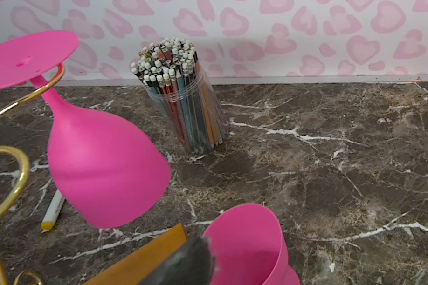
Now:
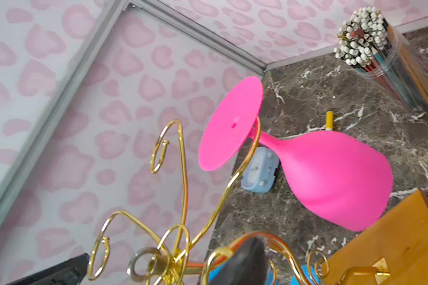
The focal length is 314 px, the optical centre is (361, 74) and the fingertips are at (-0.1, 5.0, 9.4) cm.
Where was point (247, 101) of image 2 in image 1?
[49, 45]
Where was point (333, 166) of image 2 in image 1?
[113, 143]
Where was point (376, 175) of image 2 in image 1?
[156, 165]
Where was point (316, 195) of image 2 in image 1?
[85, 167]
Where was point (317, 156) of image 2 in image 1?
[98, 130]
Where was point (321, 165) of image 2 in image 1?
[100, 139]
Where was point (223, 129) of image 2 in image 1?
[1, 66]
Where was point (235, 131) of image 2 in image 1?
[19, 70]
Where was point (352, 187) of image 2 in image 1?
[128, 168]
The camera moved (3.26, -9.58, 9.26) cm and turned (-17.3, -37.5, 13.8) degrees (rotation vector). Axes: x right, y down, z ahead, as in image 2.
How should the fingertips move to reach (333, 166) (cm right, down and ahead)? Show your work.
Match in image 1: (113, 143)
Lens distortion: small
Without the rotation = (113, 143) rotated by (17.3, 37.5, -13.8) degrees = (366, 63)
Disparity in y = 63 - 166 = -103 px
Pixels from centre = 63 - 74 = -11 px
Depth = (focal length × move down - pixels from centre × move ahead) / disparity = (314 × (-9.58) - (-11) × 9.26) / (-103) = (-3008.12 - (-101.86)) / (-103) = -2906.26 / (-103) = 28.2 cm
Right of the camera ≈ -2.5 cm
Down from the camera ≈ 7.7 cm
Offset = (right, down, depth) - fingertips = (-2.5, 7.7, 28.2) - (-0.1, 5.0, 9.4) = (-2.4, 2.7, 18.8) cm
Between the fingers? no
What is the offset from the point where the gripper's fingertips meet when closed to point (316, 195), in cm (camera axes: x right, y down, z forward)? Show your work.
Match in image 1: (85, 167)
Lens distortion: small
Without the rotation = (85, 167) rotated by (17.3, 37.5, -13.8) degrees = (355, 82)
Disparity in y = 82 - 195 = -113 px
Pixels from centre = 82 - 74 = 8 px
Depth = (focal length × move down - pixels from centre × move ahead) / disparity = (314 × (-9.58) - 8 × 9.26) / (-113) = (-3008.12 - 74.08) / (-113) = -3082.2 / (-113) = 27.3 cm
Right of the camera ≈ -3.9 cm
Down from the camera ≈ 9.8 cm
Offset = (right, down, depth) - fingertips = (-3.9, 9.8, 27.3) - (-0.1, 5.0, 9.4) = (-3.8, 4.8, 17.9) cm
Between the fingers? no
